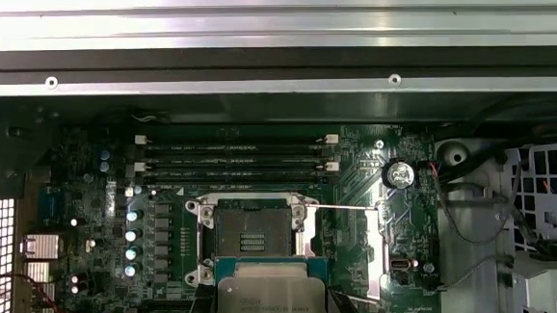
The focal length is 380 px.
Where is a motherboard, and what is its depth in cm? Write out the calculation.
Location: (148, 200)
Opposite edges: (32, 230), (437, 232)
Apparent size = √((437 - 32)² + (232 - 230)²) = 405 px
True size ≈ 30.3 cm
Distance = focal length × true size / apparent size = 380 × 30.3 / 405 = 28.4 cm
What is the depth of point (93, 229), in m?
0.294
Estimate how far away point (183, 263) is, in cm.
29.1
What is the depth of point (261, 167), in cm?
29.5
